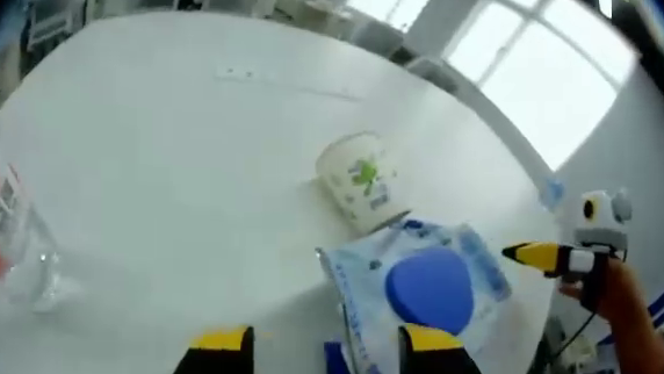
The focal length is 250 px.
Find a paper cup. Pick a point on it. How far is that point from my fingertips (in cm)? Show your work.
Where the fingertips would meet: at (319, 318), depth ≈ 12.4 cm
Paper cup: at (356, 166), depth ≈ 20.1 cm
Ahead = object depth − fingertip depth = 20.1 − 12.4 = 7.7 cm
Right of the fingertips ≈ 3.0 cm
Down from the fingertips ≈ -9.8 cm
Total distance = √(ahead² + right² + down²) = √(7.7² + 3.0² + (-9.8)²) = 12.8 cm
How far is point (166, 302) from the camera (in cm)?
12.7
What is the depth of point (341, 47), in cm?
76.0
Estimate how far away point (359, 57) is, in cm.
74.1
